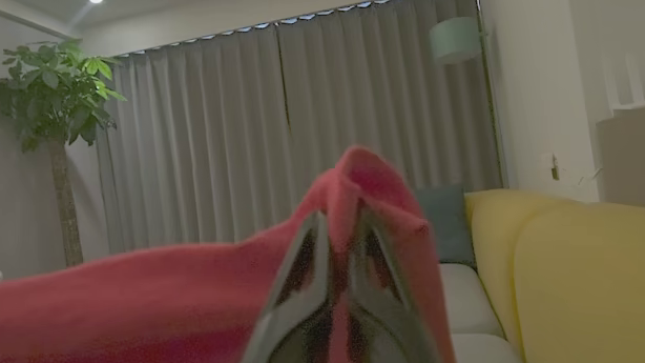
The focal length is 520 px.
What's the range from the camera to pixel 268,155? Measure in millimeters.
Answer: 3791 mm
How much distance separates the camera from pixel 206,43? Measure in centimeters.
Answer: 388.9 cm
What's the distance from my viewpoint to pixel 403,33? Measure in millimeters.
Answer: 3613 mm
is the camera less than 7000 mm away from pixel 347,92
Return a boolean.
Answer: true
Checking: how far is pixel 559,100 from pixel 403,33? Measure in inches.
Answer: 76.0 in
